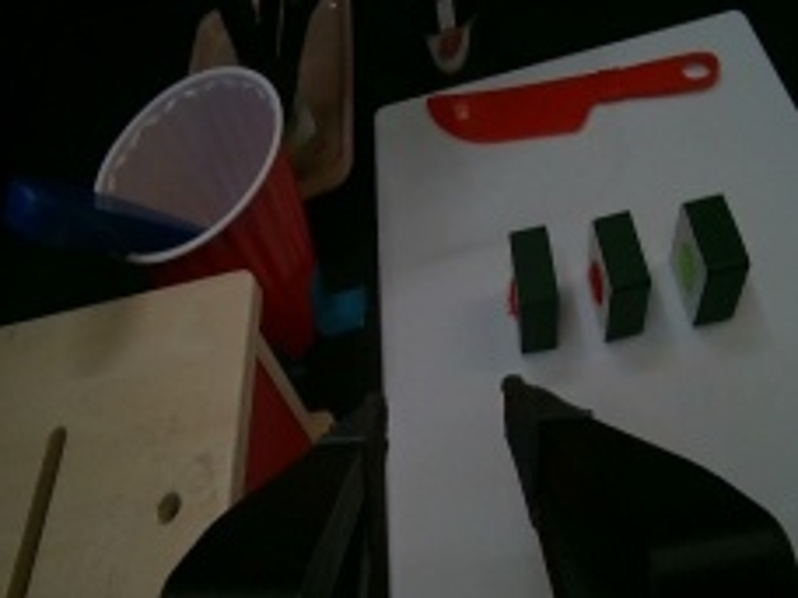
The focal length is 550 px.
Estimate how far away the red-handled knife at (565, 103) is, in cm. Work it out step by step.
Physical size: about 19.0 cm
Edges: (437, 125), (720, 77)
Apparent size = sqrt((720 - 437)^2 + (125 - 77)^2) = 287 px
Depth = focal length * physical size / apparent size = 550 * 19.0 / 287 = 36.4 cm
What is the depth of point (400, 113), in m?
0.404
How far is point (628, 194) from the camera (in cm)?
33.8
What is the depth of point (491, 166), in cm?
36.7
